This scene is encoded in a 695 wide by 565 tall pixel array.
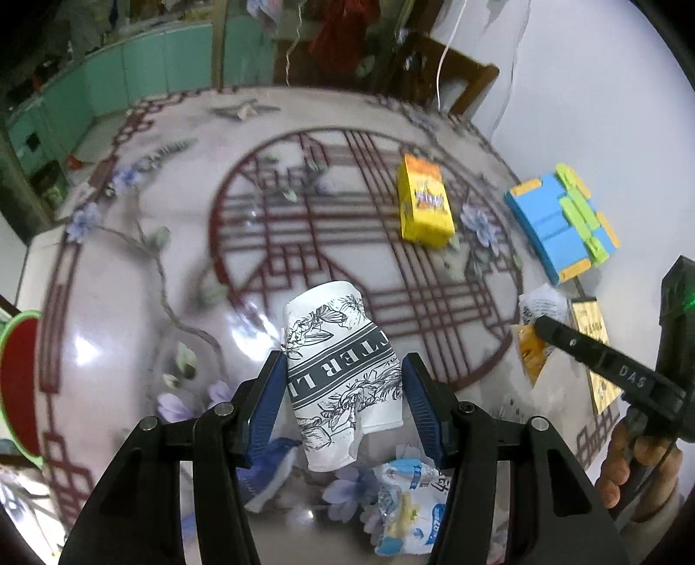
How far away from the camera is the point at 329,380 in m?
0.113

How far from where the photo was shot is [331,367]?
117 mm

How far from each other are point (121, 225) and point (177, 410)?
20.9 centimetres

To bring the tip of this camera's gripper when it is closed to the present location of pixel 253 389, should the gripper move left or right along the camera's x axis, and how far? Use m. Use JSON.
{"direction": "left", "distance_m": 0.032}

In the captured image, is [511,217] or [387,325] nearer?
[387,325]

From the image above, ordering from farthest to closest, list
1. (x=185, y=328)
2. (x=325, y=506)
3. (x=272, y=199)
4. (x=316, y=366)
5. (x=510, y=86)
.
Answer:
(x=510, y=86), (x=272, y=199), (x=185, y=328), (x=325, y=506), (x=316, y=366)

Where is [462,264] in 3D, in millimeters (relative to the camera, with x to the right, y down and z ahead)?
(145, -27, 301)

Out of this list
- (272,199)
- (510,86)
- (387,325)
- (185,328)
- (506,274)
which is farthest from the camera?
(510,86)

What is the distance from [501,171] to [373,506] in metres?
0.630

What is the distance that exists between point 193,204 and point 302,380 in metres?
0.239

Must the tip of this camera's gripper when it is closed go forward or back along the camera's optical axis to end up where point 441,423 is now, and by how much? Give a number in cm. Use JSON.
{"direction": "back", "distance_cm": 6.1}

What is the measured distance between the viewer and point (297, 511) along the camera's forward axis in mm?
147

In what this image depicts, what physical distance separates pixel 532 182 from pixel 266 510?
1.963 ft

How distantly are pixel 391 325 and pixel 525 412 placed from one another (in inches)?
7.75

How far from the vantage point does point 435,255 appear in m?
0.296

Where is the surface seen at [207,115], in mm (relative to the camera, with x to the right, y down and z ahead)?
(-225, -285, 337)

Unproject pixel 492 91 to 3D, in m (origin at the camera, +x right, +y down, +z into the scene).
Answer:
(0.401, -0.524, 0.490)

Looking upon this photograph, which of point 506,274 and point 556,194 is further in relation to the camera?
point 556,194

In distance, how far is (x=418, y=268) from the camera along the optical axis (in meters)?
0.280

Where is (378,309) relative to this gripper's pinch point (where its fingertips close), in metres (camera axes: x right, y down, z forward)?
(0.033, -0.014, 0.115)

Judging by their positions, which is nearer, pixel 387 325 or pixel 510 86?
pixel 387 325

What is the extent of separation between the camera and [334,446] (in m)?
0.102

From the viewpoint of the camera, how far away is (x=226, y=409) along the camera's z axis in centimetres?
7.4

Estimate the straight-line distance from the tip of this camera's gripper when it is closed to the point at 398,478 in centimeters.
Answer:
12.1

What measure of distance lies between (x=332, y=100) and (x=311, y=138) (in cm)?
17.7

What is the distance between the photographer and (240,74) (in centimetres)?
73.3

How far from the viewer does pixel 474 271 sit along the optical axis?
30.1cm
